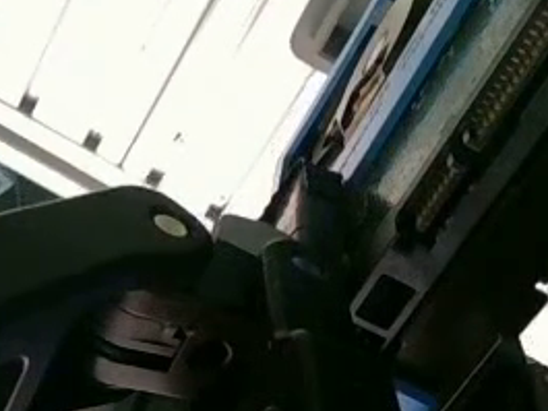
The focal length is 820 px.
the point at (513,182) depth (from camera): 0.111 metres.
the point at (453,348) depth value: 0.122 metres.
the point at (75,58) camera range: 0.467 metres.
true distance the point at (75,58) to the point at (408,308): 0.382 metres.
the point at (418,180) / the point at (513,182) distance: 0.016 metres.
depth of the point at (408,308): 0.120 metres.
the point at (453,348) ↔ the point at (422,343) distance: 0.005 metres.
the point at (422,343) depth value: 0.122 metres.
